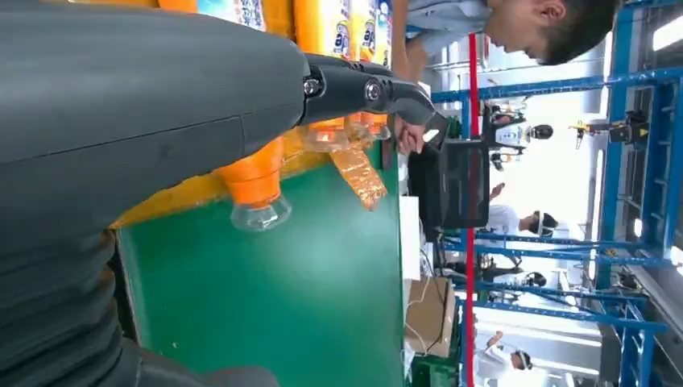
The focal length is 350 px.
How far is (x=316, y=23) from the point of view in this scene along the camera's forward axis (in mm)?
474

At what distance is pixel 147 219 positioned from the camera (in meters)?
0.299

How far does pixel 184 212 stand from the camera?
1.096ft

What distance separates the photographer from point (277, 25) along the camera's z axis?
1.554 ft

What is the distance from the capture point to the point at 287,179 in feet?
1.627
